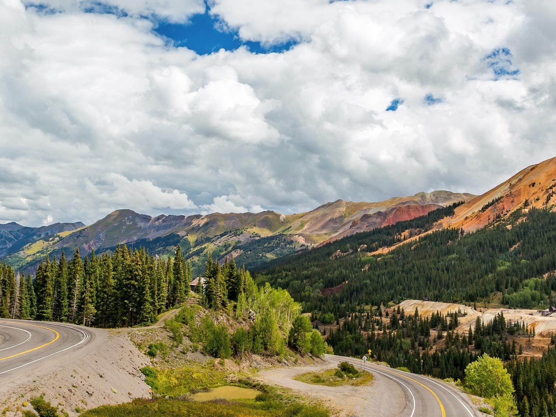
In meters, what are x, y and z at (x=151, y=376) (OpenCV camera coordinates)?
(-19.19, 25.24, 65.20)

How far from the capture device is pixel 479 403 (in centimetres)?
7432

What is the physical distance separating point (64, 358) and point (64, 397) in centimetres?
845

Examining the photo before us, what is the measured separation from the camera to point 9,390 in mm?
37840

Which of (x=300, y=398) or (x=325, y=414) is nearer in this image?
(x=325, y=414)

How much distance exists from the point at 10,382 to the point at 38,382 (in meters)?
2.96

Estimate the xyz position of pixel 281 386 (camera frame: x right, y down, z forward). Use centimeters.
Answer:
(-3, 3049, 7791)

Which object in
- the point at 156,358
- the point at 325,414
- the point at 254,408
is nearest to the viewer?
the point at 325,414

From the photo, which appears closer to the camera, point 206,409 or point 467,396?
point 206,409

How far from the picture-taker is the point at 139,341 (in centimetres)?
7244

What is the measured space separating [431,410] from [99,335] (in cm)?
4841

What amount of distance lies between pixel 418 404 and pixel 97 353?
148 ft

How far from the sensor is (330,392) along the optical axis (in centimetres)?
7529

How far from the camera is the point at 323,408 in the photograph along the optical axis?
59.7m

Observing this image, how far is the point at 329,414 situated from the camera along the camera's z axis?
55.3m

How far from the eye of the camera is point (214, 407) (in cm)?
5819

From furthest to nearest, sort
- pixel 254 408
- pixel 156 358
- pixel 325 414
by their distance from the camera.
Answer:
pixel 156 358 → pixel 254 408 → pixel 325 414

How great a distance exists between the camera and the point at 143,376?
6366cm

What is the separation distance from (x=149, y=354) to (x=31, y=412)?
34554 mm

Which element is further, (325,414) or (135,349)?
(135,349)

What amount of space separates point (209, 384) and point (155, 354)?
10145 millimetres

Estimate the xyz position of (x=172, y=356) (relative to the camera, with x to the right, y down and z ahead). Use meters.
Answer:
(-18.54, 25.74, 75.77)

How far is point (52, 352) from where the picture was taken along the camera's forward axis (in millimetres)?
52712
